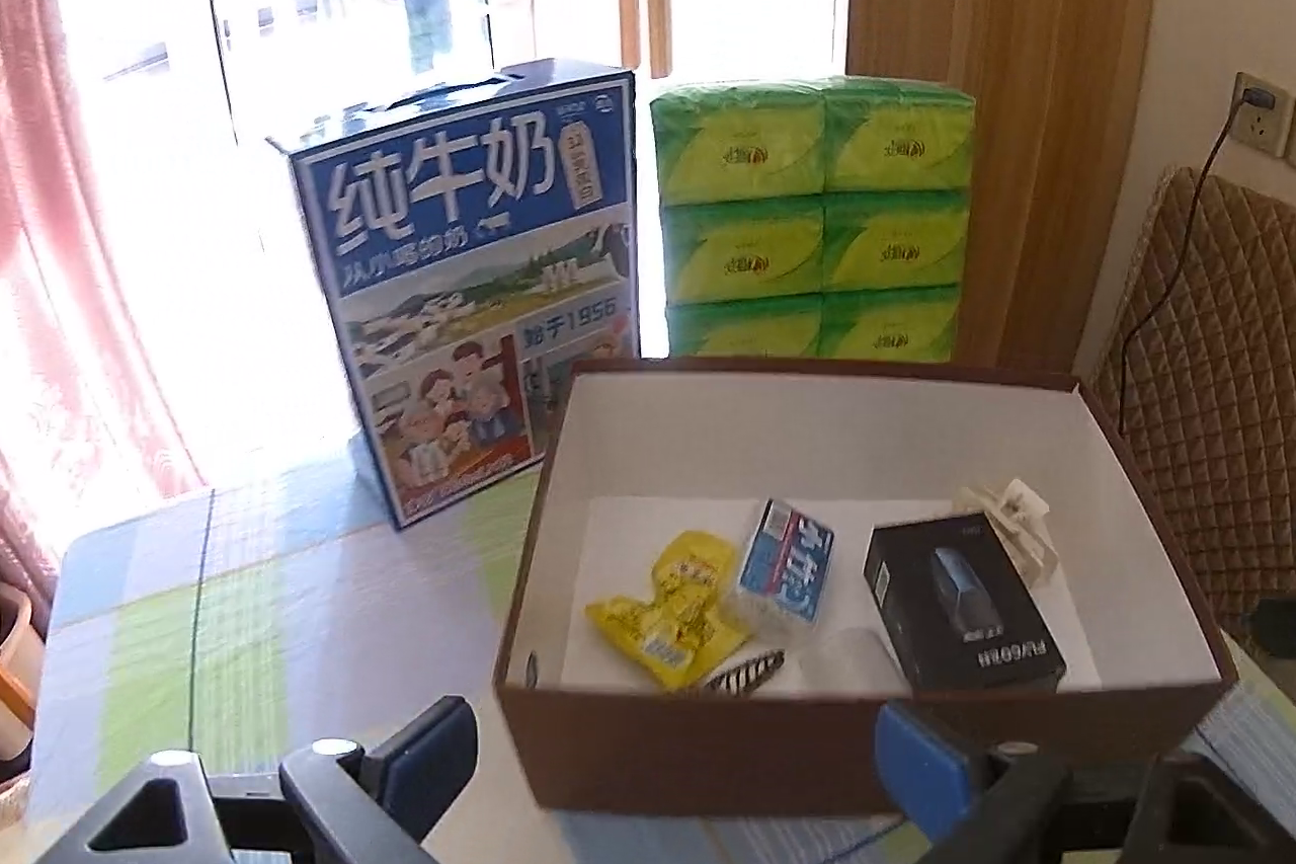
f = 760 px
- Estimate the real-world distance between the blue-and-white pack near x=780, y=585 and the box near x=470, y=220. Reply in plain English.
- About 11.3 inches, straight-line.
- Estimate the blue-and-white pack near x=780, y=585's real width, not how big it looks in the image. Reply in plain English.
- 2.0 inches wide.
